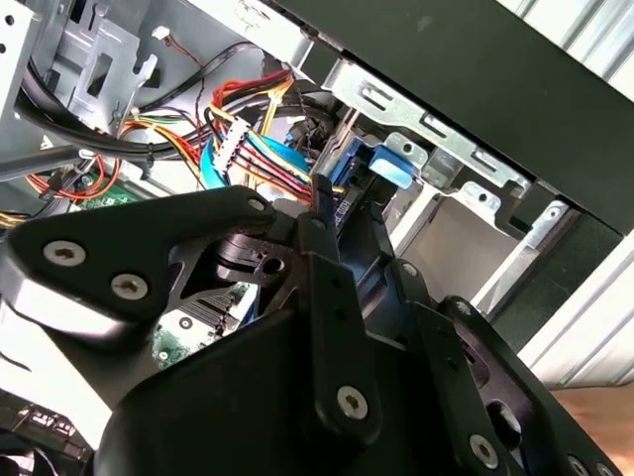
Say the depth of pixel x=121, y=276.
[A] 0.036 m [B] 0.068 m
B

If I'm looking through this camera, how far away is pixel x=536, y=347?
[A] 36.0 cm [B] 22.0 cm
A

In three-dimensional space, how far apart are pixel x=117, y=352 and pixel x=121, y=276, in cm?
1.3 cm

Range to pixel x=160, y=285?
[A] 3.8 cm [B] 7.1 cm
B

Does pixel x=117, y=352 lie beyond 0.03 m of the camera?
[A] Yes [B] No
A

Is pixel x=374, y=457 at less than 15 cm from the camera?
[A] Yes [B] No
A

